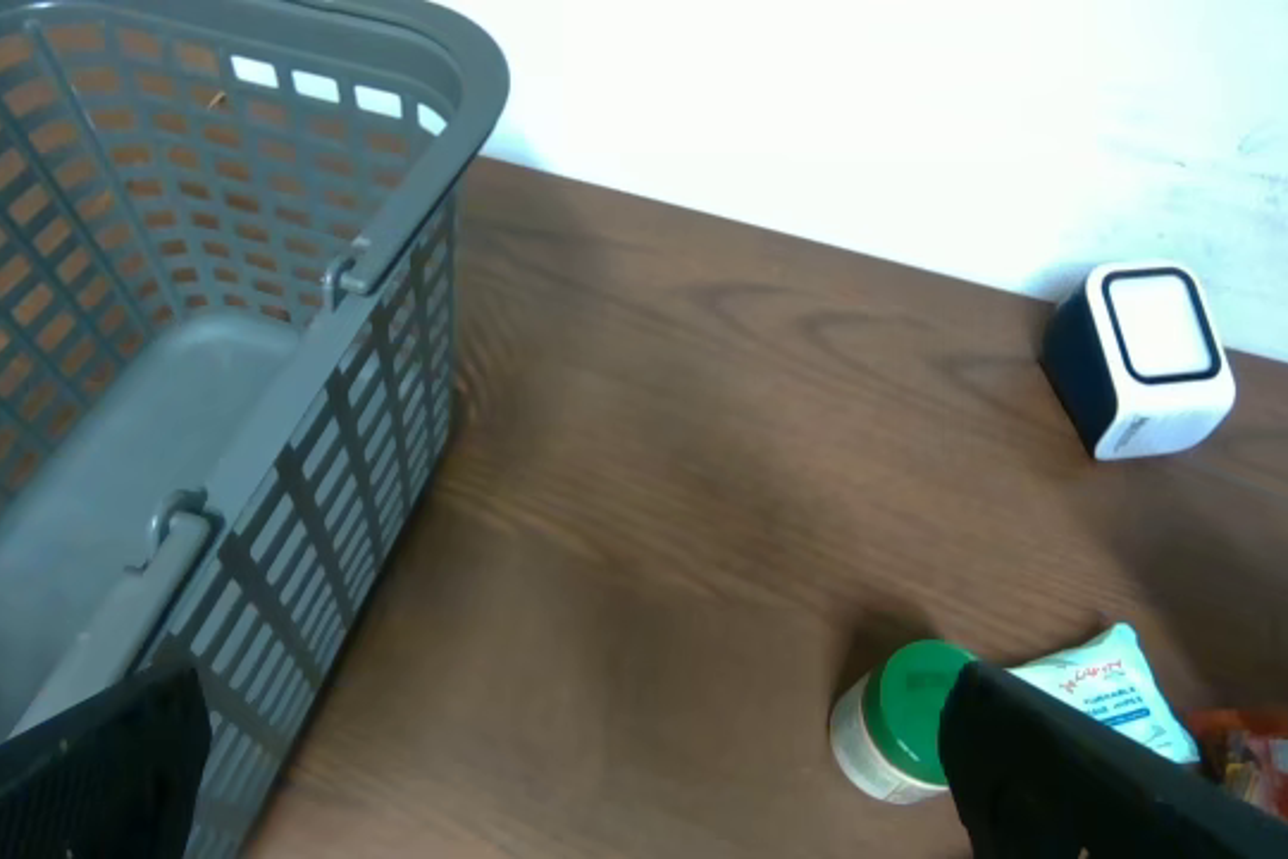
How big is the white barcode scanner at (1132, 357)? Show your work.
Actual size: about 13.7 cm
Edges: (1102, 268), (1165, 451)
Size in pixels = sqrt((1165 - 1102)^2 + (451 - 268)^2) = 194 px
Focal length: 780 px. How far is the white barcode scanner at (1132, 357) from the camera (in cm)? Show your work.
Depth = focal length * actual size / size in pixels = 780 * 13.7 / 194 = 55.1 cm
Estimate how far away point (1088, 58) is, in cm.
49.4
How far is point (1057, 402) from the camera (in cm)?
58.4
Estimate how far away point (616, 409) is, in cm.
56.7
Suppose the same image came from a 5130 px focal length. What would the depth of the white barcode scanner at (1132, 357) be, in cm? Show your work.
Depth = focal length * actual size / size in pixels = 5130 * 13.7 / 194 = 362.3 cm
